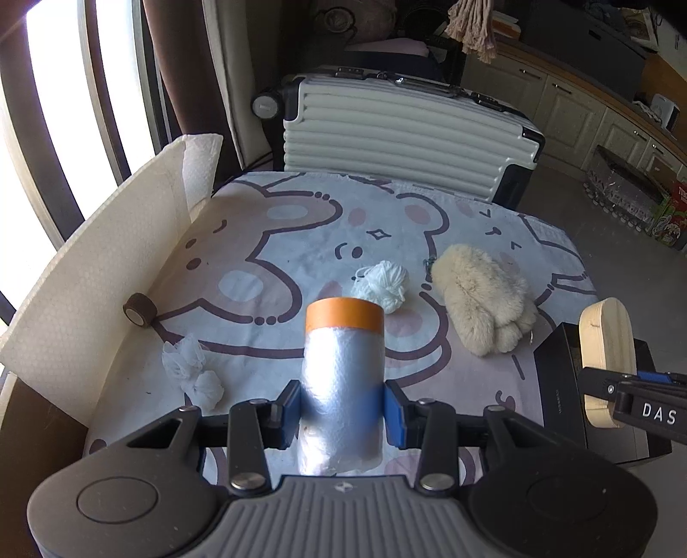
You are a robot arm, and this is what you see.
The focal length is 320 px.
Seen from the camera, of point (486, 90) and point (163, 311) the further one is point (486, 90).
Seen from the camera, point (559, 222) lies at a depth of 0.923 m.
The distance from point (205, 332) to point (559, 222) is 1.150 m.
In this photo, of point (201, 221) and point (561, 103), the one closer to the camera is point (201, 221).
